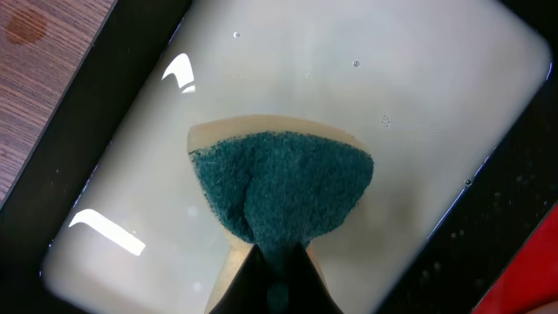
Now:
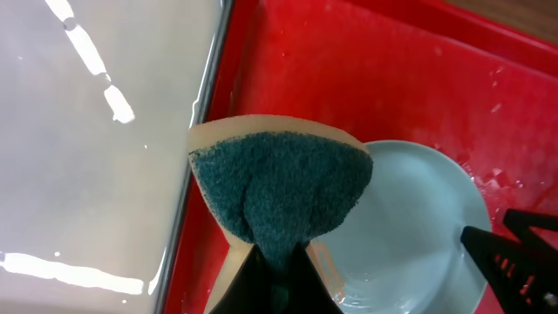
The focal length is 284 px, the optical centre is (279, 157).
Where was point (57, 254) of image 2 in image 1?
hidden
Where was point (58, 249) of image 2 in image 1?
hidden
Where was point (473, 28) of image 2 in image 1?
out of view
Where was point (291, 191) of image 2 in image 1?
moved
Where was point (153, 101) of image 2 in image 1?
[419, 160]
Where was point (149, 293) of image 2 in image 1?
out of view
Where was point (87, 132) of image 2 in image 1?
hidden
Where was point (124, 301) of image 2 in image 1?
out of view
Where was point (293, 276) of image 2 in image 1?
on the gripper
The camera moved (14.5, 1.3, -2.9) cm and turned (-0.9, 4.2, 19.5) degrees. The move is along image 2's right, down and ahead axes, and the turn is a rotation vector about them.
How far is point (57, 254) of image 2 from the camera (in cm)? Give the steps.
Match in image 1: hidden, so can't triangulate
Estimated depth ≈ 18.9 cm
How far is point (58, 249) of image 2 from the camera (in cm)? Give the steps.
Match in image 1: hidden, so can't triangulate
Estimated depth ≈ 18.9 cm
